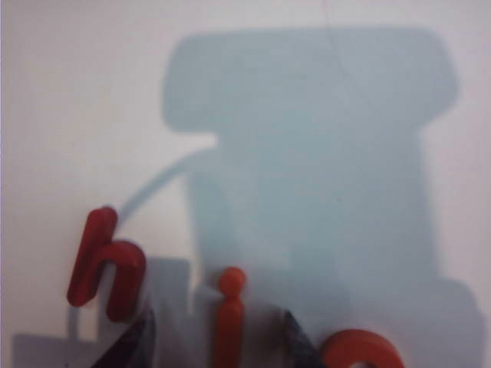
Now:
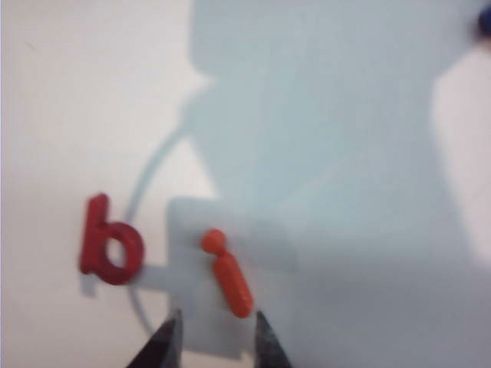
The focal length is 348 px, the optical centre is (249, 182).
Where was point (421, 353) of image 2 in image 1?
out of view
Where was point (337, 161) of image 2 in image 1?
out of view
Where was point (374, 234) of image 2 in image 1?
out of view
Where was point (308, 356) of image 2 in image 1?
out of view
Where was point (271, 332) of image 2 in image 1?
on the gripper
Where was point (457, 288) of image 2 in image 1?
out of view
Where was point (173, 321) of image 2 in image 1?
on the gripper
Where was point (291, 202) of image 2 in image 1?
out of view
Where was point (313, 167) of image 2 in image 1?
out of view
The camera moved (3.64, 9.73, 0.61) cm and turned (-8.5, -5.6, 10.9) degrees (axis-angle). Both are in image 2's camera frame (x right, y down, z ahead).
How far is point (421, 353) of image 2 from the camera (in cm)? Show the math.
Match in image 1: out of view, so can't triangulate
Depth by eye ≈ 11.8 cm
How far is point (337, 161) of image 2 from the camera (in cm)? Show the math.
Match in image 1: out of view, so can't triangulate
Depth by eye ≈ 10.8 cm
